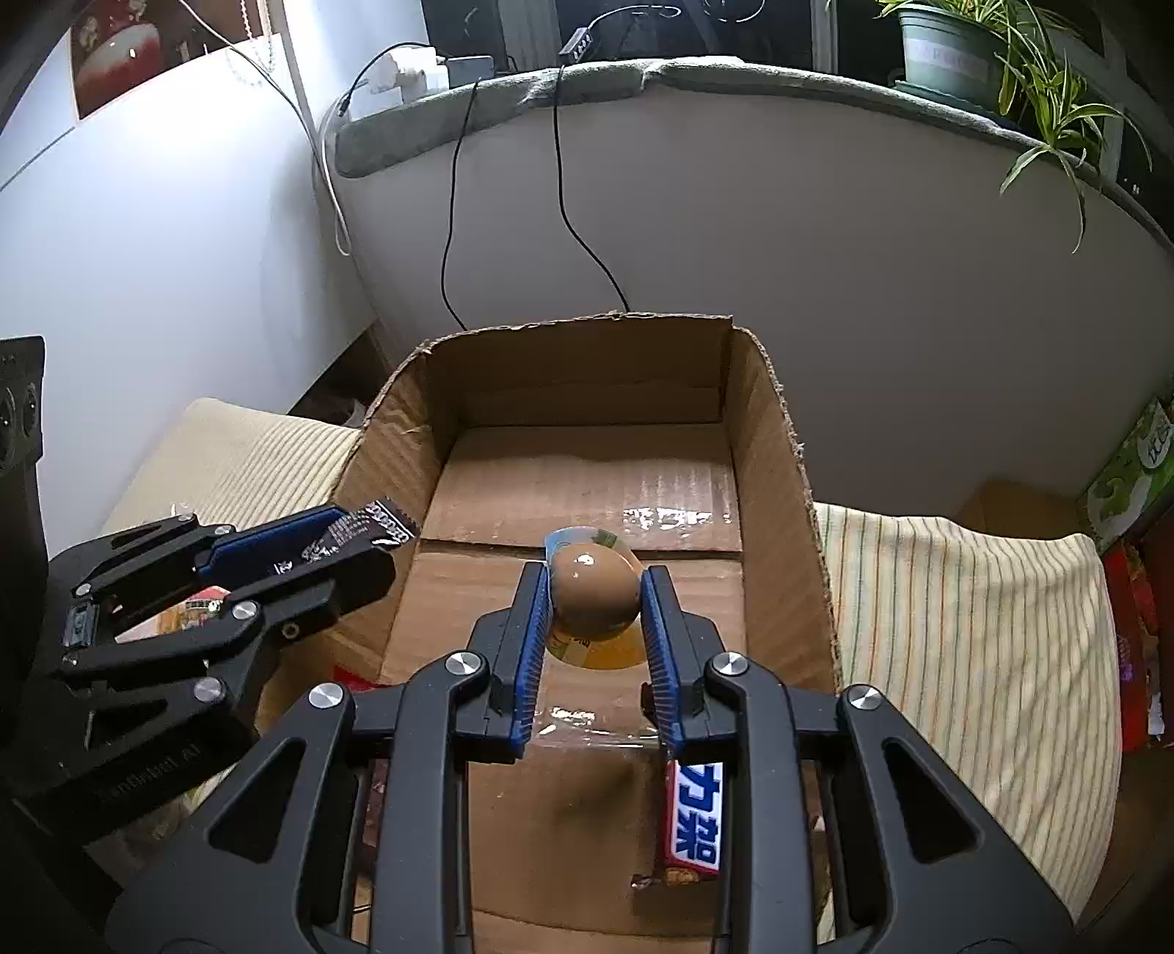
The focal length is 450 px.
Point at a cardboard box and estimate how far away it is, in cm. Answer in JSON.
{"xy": [650, 428], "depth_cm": 23.8}
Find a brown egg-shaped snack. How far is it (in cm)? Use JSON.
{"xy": [593, 581], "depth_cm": 11.4}
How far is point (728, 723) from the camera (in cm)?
6.8
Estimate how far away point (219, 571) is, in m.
0.11
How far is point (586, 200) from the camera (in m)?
0.41
